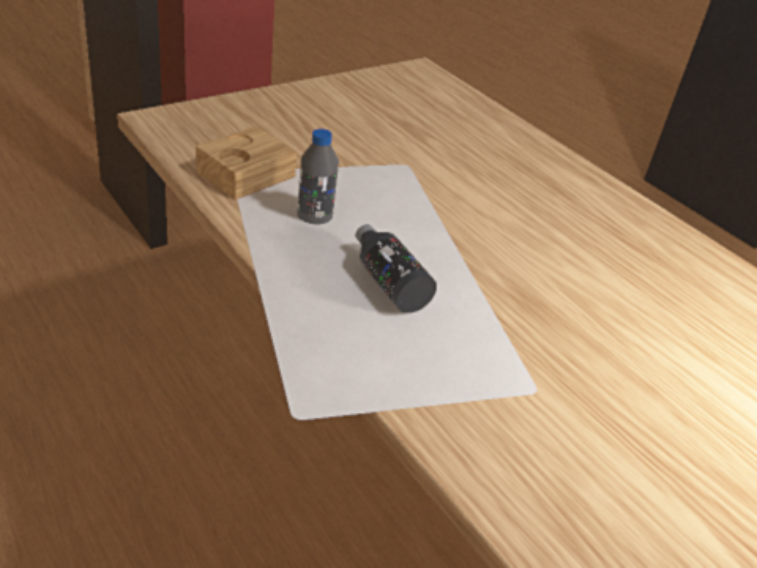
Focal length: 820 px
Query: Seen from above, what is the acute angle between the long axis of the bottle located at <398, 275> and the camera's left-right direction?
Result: 61 deg
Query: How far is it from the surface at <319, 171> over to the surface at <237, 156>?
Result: 0.197 m
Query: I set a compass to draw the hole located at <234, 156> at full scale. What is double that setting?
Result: 0.051 m
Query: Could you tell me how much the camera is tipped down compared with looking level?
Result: 38 deg
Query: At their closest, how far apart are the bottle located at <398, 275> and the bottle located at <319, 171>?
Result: 0.082 m
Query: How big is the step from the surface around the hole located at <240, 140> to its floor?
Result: 0.006 m
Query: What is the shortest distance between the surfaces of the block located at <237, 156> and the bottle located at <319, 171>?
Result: 0.076 m
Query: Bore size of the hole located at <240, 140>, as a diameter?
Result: 0.042 m
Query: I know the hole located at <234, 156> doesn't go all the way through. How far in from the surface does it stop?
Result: 0.015 m
